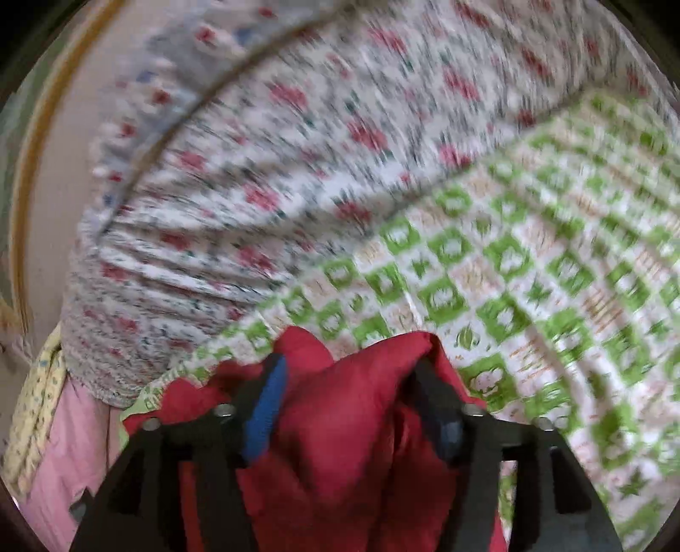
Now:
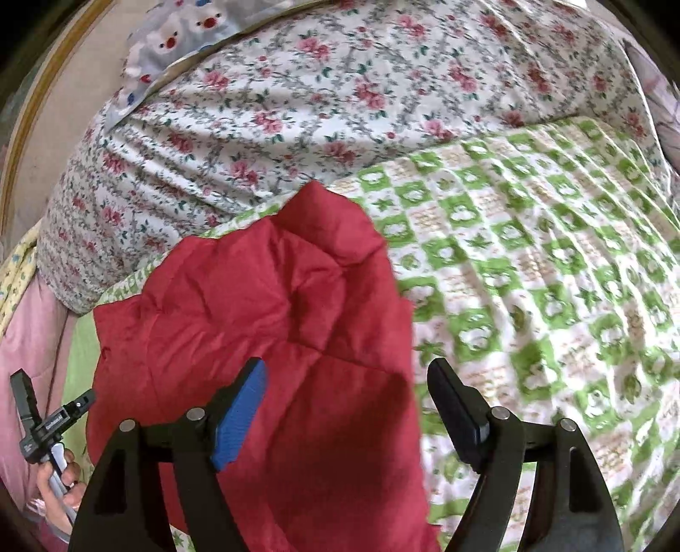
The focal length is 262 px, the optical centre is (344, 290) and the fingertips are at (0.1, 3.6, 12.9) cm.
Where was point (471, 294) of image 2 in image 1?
[543, 366]
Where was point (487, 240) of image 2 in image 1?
[546, 288]
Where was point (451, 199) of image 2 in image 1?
[494, 244]
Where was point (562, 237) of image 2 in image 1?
[622, 260]
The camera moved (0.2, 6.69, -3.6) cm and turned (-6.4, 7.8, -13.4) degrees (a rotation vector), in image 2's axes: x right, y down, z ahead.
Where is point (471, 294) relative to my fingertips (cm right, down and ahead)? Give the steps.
Match in image 1: (543, 366)
Lens distortion: too large to triangulate
Estimated depth ≈ 20.9 cm
Right of the camera ≈ 11.0 cm
Down from the camera ≈ 0.3 cm
Offset = (right, down, depth) - fingertips = (11.0, 0.3, 20.9) - (0.1, 3.6, 12.9) = (10.9, -3.3, 8.0) cm
Would the fingertips close on that exact spot? no
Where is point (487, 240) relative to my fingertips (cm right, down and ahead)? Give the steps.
Match in image 1: (546, 288)
Lens distortion: too large to triangulate
Estimated depth ≈ 23.8 cm
Right of the camera ≈ 14.7 cm
Down from the camera ≈ -5.2 cm
Offset = (right, down, depth) - fingertips = (14.7, -5.2, 23.8) - (0.1, 3.6, 12.9) = (14.6, -8.8, 10.9) cm
Would the fingertips close on that exact spot? no
